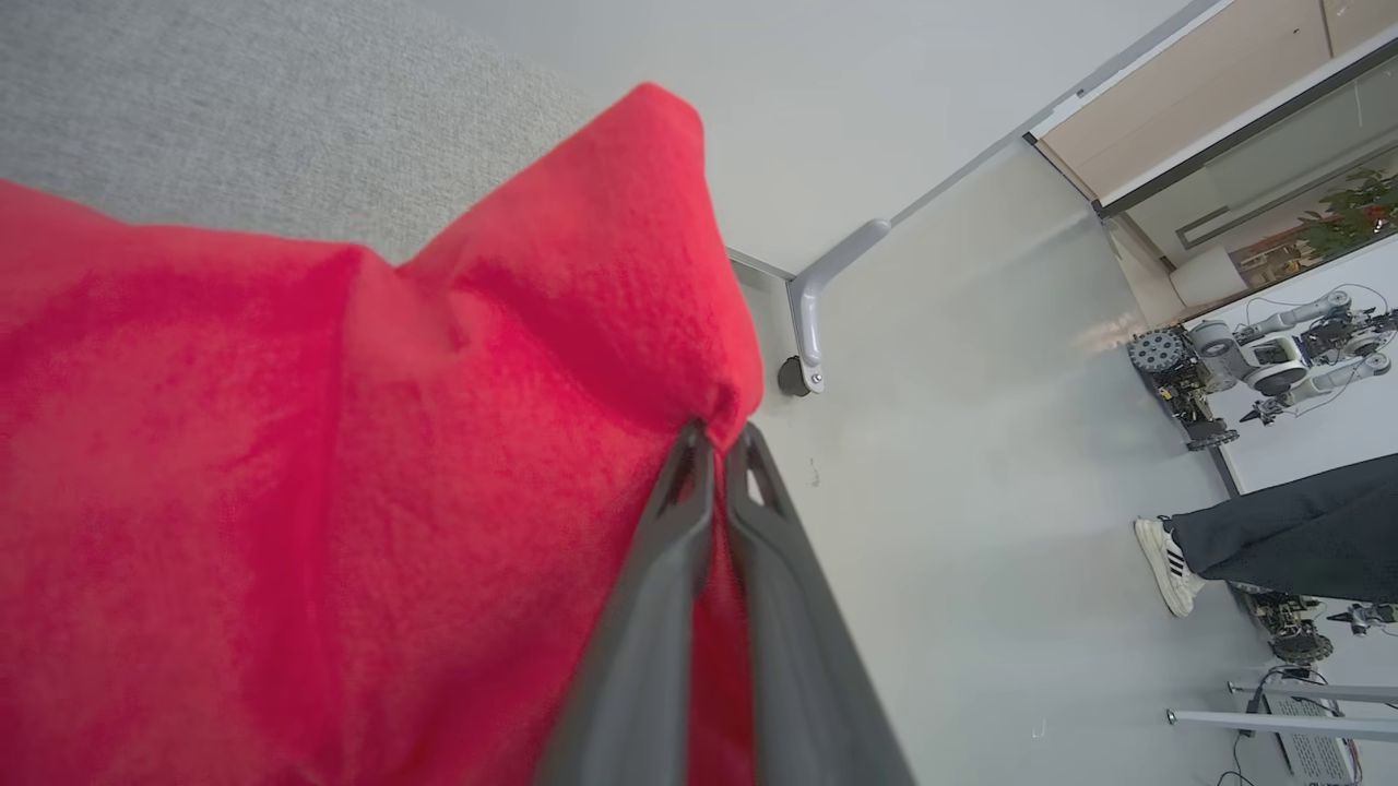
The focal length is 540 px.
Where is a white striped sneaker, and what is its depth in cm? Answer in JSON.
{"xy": [1165, 566], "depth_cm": 163.1}
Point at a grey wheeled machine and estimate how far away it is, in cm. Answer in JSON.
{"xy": [1257, 356], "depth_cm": 229.0}
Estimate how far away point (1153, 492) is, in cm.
193.5
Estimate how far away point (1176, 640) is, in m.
1.557
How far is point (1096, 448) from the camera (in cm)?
175.6
